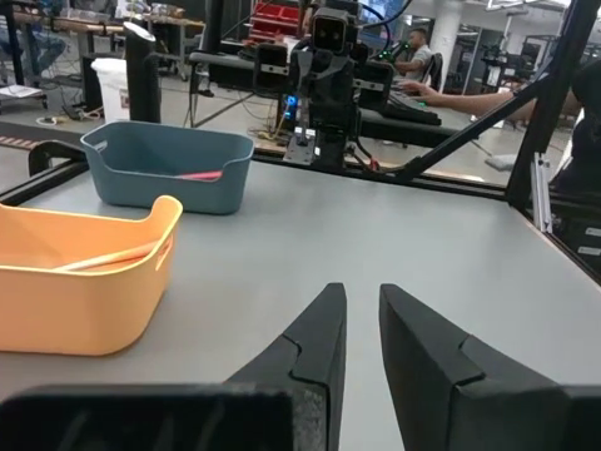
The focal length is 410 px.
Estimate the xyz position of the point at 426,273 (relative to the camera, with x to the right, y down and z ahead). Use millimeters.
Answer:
(144, 55, 454)

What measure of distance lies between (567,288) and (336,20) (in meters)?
0.446

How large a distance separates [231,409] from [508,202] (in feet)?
2.695

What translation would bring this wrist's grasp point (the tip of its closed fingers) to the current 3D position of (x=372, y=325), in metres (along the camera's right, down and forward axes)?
(0.047, 0.069, 0.249)

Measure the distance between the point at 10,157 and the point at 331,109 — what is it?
3045 mm

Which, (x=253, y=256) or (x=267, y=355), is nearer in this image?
(x=267, y=355)

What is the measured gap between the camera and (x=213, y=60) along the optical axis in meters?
1.089

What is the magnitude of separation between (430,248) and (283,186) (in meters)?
0.256

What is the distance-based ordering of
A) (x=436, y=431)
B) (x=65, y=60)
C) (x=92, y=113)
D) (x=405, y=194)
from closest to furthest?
(x=436, y=431) < (x=405, y=194) < (x=92, y=113) < (x=65, y=60)

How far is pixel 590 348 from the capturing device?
0.360 m

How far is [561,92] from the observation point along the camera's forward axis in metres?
0.675

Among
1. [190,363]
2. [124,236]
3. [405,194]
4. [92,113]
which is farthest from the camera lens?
[92,113]

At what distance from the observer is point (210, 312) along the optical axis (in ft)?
1.147

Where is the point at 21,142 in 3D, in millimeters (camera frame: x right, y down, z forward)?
(-2122, -635, 3218)

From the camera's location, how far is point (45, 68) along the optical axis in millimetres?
4229

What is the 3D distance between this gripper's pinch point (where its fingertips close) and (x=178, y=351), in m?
0.235

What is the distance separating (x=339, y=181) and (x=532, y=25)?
449.3 centimetres

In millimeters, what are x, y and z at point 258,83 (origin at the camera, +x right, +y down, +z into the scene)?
(-58, -199, 574)

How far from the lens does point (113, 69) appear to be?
11.271 ft

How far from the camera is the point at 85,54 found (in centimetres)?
437.3

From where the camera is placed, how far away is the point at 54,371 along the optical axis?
27.7cm

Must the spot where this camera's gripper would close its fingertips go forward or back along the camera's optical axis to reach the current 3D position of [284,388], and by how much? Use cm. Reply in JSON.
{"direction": "back", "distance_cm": 7.3}

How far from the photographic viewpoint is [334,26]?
0.536 m

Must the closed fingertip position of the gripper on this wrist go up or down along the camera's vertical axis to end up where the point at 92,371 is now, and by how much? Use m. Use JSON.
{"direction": "down", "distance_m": 0.078}

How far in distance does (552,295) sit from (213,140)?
496 mm

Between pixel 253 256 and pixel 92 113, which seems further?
pixel 92 113
